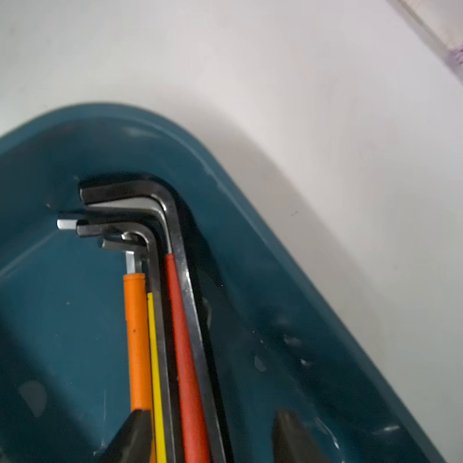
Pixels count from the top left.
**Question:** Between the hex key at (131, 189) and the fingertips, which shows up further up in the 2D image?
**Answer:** In the 2D image, the hex key at (131, 189) appears further up.

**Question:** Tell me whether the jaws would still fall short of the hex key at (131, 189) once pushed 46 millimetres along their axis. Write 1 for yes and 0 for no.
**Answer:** 1

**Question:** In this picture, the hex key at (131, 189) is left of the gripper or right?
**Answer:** Left, judging by the image.

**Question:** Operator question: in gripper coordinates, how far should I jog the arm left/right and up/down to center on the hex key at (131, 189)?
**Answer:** Shift 38 millimetres to the left and 52 millimetres up.

